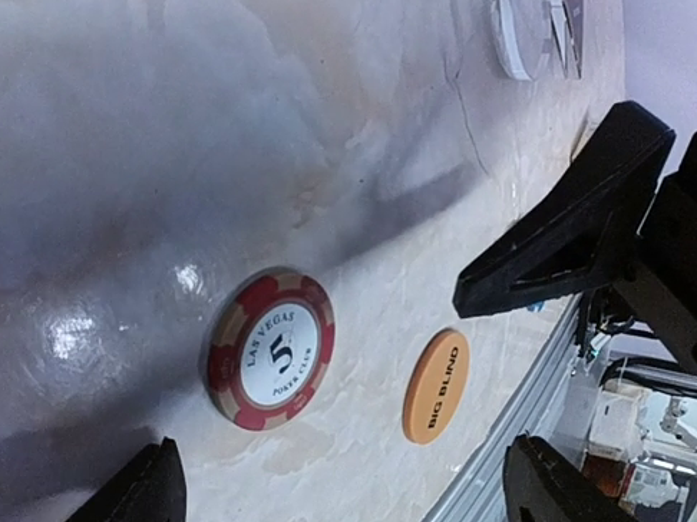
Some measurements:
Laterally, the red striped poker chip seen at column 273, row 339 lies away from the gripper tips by 0.6 inches left.
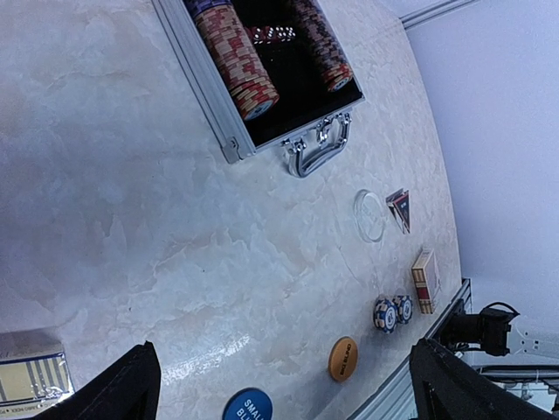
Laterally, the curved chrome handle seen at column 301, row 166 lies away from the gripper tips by 0.8 inches right.
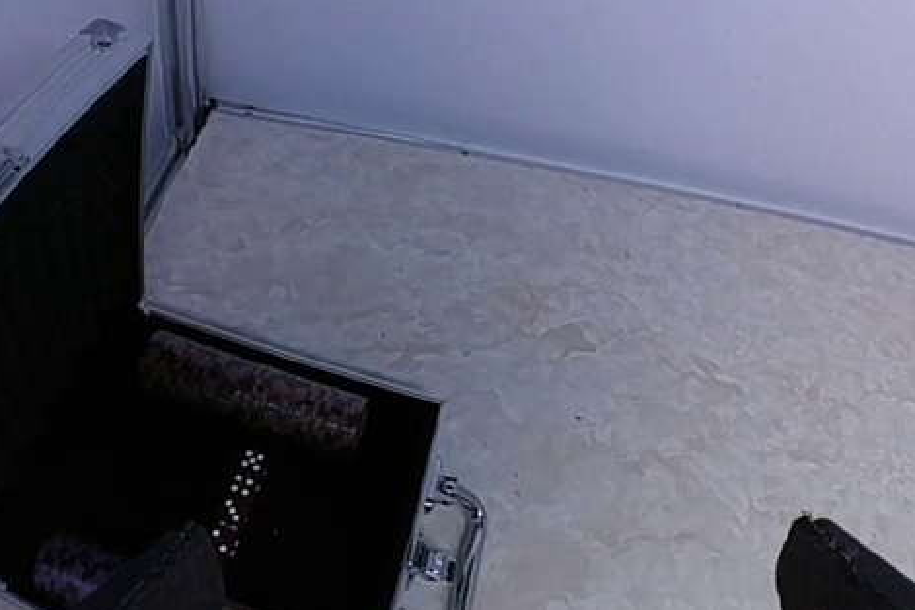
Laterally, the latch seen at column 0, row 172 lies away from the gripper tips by 6.4 inches left.
